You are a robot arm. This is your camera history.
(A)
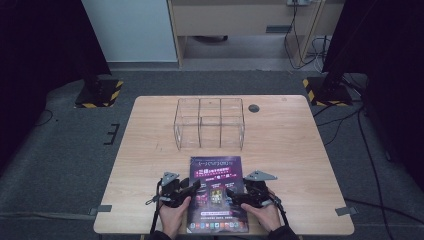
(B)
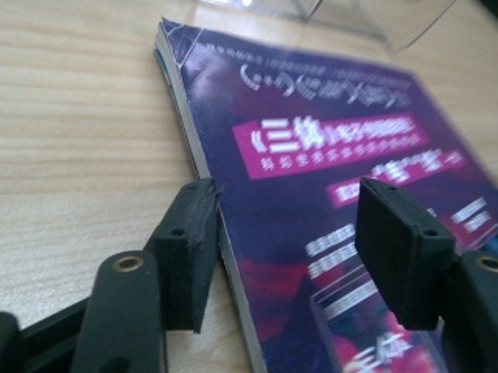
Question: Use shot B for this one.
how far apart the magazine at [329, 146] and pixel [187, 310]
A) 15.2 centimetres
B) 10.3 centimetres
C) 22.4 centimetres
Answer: B

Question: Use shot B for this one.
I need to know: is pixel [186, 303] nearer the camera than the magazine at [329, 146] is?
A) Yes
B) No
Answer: A

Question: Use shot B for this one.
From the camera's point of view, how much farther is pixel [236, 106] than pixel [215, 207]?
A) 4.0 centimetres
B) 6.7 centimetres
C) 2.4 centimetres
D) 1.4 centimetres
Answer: A

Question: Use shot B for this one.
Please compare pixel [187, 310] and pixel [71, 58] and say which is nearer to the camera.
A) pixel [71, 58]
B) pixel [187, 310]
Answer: B

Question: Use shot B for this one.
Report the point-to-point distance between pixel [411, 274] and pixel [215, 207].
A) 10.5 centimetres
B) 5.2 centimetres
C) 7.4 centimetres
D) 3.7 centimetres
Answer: B

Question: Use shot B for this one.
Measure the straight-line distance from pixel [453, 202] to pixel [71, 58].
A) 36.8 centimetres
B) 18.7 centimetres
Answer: B

